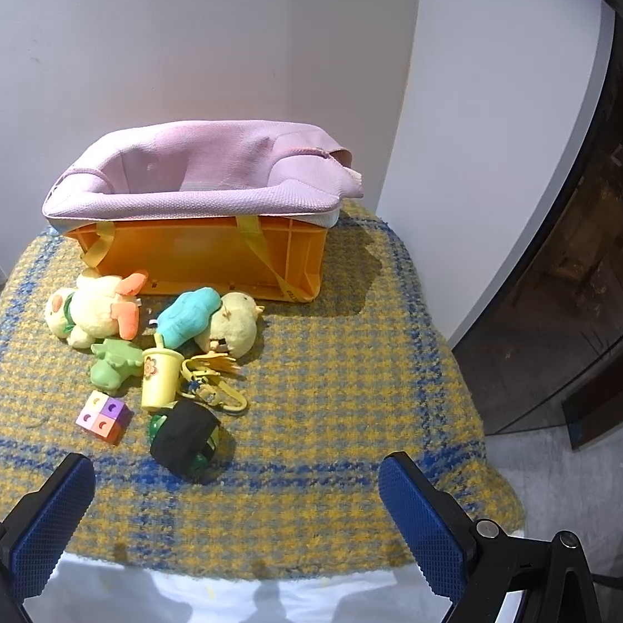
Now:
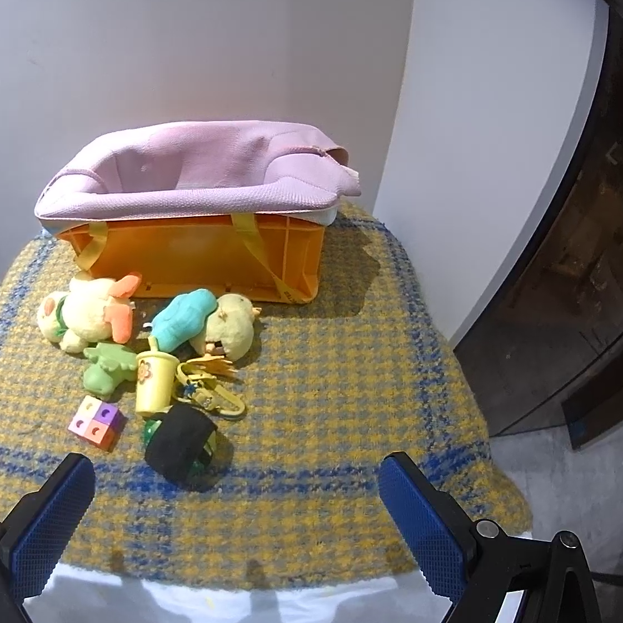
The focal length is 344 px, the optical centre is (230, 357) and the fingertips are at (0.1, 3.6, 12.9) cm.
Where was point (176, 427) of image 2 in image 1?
[180, 423]
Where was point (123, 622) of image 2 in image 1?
[126, 612]
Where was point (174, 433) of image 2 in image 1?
[178, 429]
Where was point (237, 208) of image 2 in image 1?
[241, 210]
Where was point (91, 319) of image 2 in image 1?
[98, 316]
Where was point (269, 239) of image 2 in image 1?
[272, 240]
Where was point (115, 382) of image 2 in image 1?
[121, 378]
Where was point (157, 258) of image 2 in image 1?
[162, 257]
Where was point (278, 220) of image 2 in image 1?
[281, 222]
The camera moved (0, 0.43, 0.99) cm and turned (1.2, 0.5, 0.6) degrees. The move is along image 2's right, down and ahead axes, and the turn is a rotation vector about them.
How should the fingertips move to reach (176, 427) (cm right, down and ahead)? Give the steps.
In image 1: (180, 423)
Lens distortion: small
Without the rotation = (180, 423) rotated by (-1.2, -0.5, -0.6) degrees = (177, 431)
Disparity in y = 431 - 427 = 4 px, too small to triangulate
Depth by eye ≈ 25.3 cm
Right of the camera = (x - centre x) * depth / focal length = (176 - 230) * 25.3 / 344 = -4.0 cm
Down from the camera = (y - centre y) * depth / focal length = (427 - 357) * 25.3 / 344 = 5.1 cm
From the fingertips = (right, down, depth) - fingertips = (-4.0, 5.1, 25.3) - (0.1, 3.6, 12.9) = (-4.1, 1.5, 12.4) cm
Between the fingers? no
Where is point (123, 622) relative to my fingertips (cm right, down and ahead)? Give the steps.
In image 1: (126, 612)
Lens distortion: too large to triangulate
Depth by eye ≈ 20.9 cm
Right of the camera ≈ -8.8 cm
Down from the camera ≈ 21.7 cm
From the fingertips = (right, down, depth) - fingertips = (-8.8, 21.7, 20.9) - (0.1, 3.6, 12.9) = (-8.9, 18.1, 8.0) cm
Between the fingers? no
